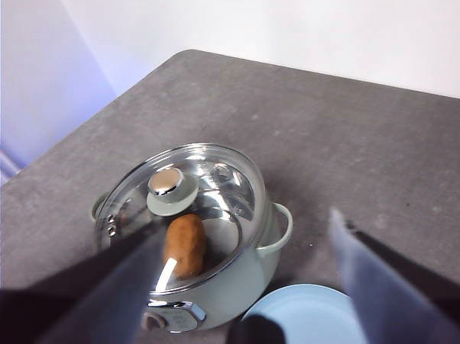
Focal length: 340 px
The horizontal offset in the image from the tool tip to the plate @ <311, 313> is 82mm to the right.
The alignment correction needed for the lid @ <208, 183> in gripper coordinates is 69mm to the left and 167mm down.
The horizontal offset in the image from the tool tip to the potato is 86mm to the left.
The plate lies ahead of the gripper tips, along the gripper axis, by 242mm.
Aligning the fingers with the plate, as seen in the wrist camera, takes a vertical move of 287mm down.
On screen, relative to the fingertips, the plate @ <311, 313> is lower.
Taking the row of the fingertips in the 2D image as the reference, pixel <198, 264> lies below it.
